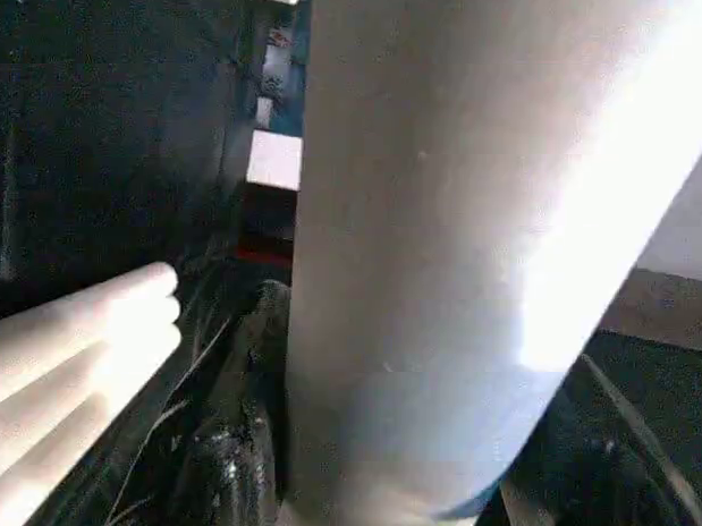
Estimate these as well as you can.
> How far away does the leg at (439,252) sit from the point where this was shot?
4.9 cm
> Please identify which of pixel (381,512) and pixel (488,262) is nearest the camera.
pixel (488,262)
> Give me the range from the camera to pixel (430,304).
5.3 cm
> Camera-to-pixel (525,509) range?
7.2 cm
